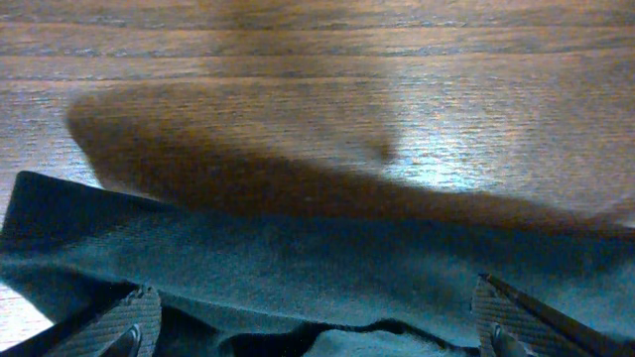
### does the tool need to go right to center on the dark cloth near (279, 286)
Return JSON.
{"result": false}

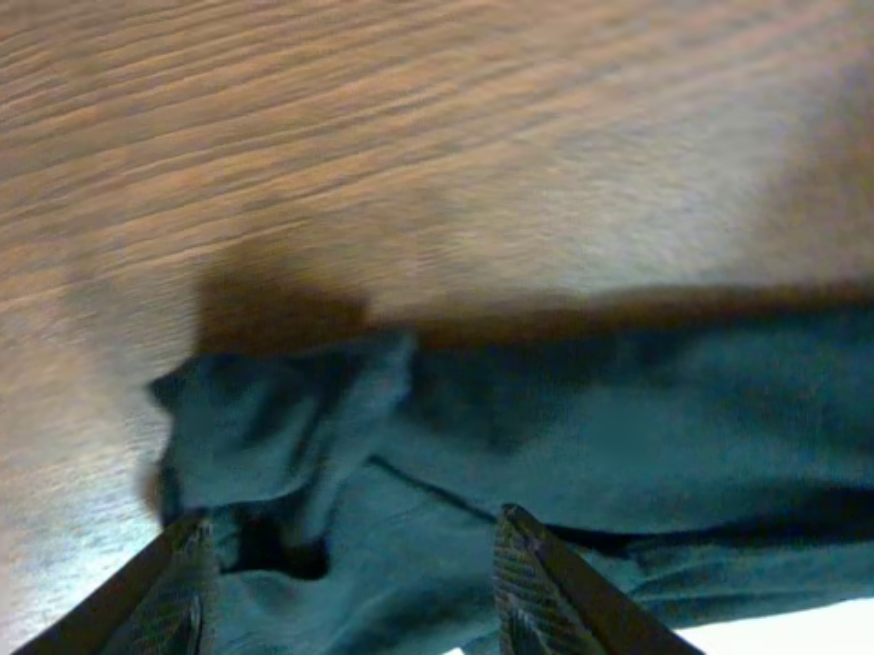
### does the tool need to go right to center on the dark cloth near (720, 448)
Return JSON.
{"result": true}

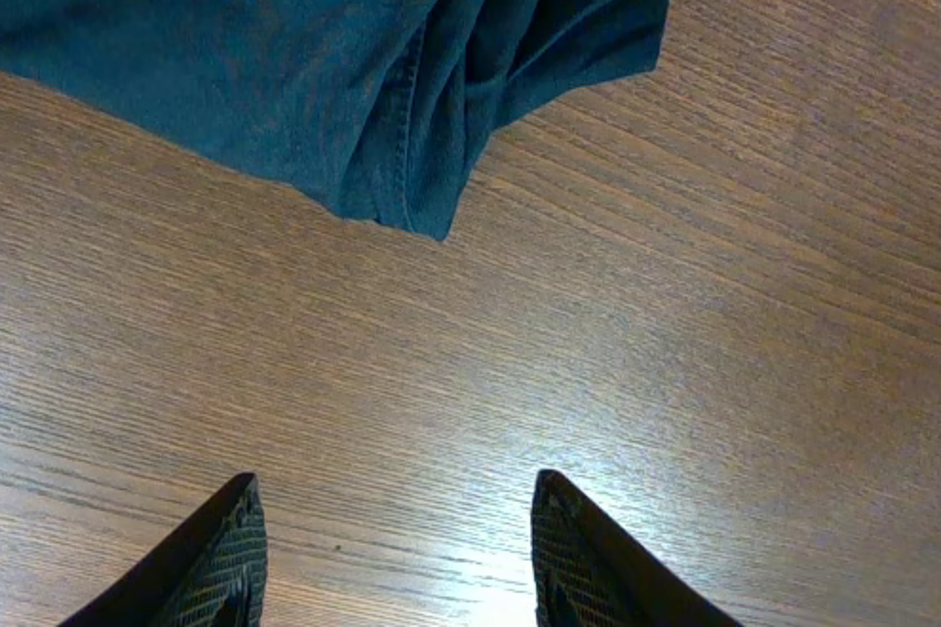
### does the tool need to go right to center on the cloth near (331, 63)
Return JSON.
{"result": false}

